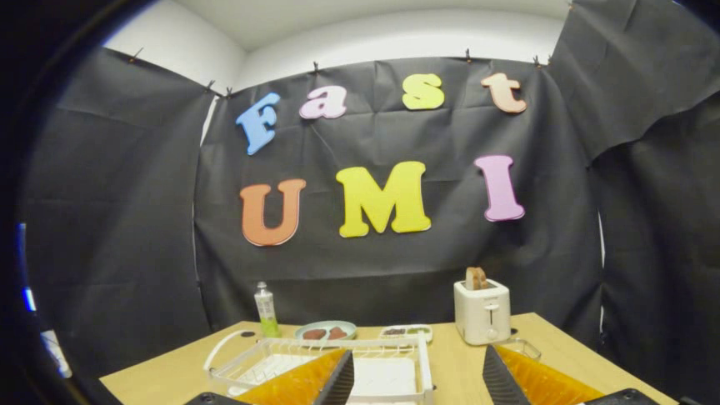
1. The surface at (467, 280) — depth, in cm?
about 72.1 centimetres
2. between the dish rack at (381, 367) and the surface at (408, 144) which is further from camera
the surface at (408, 144)
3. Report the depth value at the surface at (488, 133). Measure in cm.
about 103.2 centimetres
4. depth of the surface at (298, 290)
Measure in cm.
about 98.7 centimetres
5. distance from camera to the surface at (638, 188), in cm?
about 52.2 centimetres
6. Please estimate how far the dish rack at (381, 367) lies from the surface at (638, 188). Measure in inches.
about 39.6 inches
